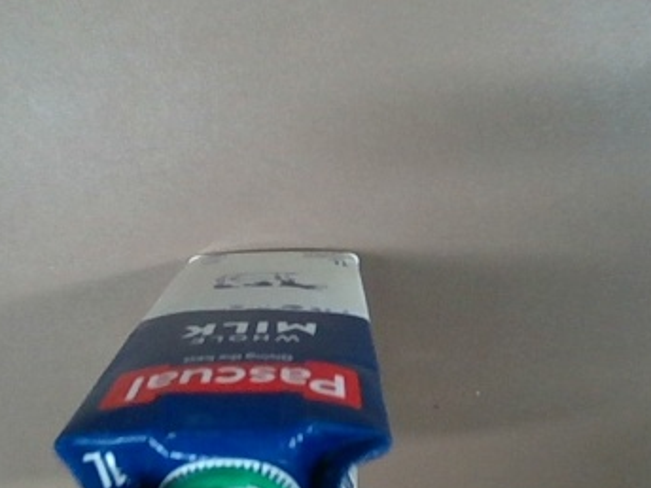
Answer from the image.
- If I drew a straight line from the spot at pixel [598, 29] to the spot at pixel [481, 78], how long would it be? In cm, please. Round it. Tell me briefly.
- roughly 5 cm
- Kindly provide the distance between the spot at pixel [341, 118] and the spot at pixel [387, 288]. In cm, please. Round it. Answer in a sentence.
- My estimate is 8 cm.
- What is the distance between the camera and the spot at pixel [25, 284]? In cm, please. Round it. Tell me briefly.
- Approximately 33 cm.
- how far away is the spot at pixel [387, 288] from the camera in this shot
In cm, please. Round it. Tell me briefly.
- Somewhere near 33 cm.
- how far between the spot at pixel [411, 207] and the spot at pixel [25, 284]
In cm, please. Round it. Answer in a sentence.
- I get 18 cm.
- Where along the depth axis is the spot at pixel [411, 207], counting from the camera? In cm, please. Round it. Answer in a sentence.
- The depth is 32 cm.
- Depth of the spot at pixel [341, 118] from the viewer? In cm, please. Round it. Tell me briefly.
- 32 cm from the camera.
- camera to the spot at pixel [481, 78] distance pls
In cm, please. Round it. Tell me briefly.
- Estimated at 32 cm.
